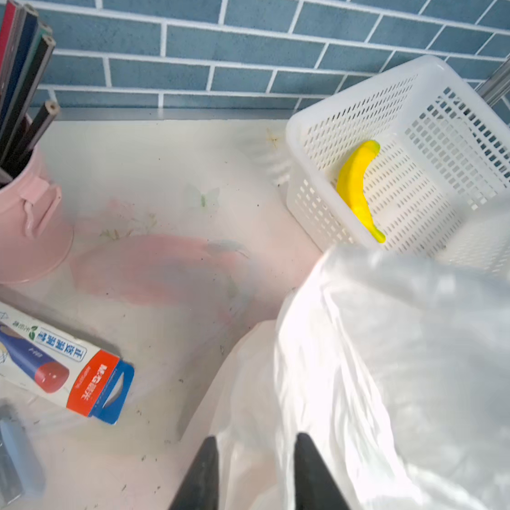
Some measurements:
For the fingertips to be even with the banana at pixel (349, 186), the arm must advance 338 mm.
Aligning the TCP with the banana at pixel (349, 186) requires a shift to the right.
